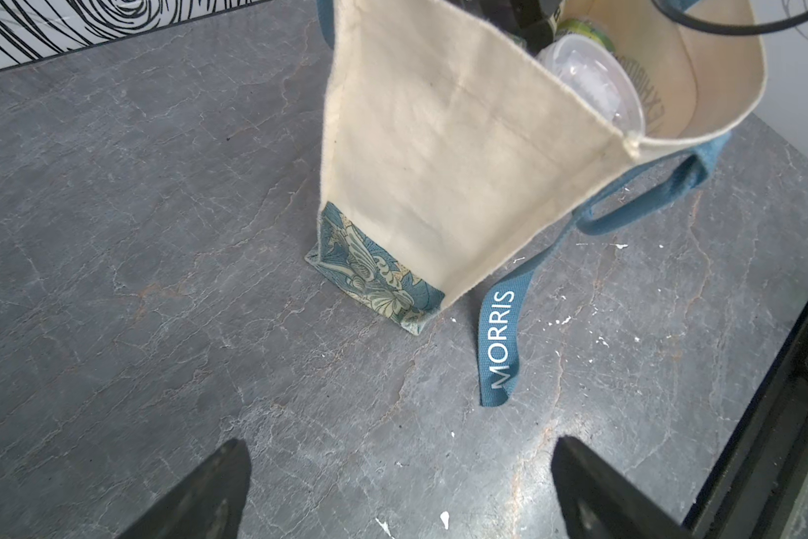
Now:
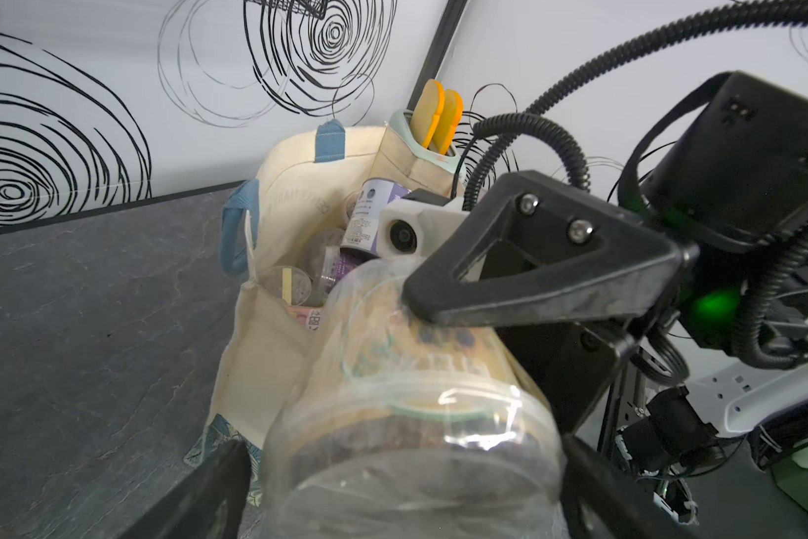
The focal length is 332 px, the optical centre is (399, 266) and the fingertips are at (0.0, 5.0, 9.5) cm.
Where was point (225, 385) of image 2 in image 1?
[334, 157]
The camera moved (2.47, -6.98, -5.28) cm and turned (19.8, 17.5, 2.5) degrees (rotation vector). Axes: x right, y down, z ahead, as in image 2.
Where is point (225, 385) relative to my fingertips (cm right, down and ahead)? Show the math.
In image 1: (334, 157)
Lens distortion: small, but non-square pixels can throw off triangulation
Depth ≈ 23.9 cm
Right of the camera ≈ -12.5 cm
Down from the camera ≈ 8.0 cm
From the fingertips = (right, down, depth) − fingertips = (-12.5, 8.0, 23.9) − (0.0, 5.0, 9.5) = (-12.5, 3.0, 14.4) cm
Would closing now pinch that exact spot? no
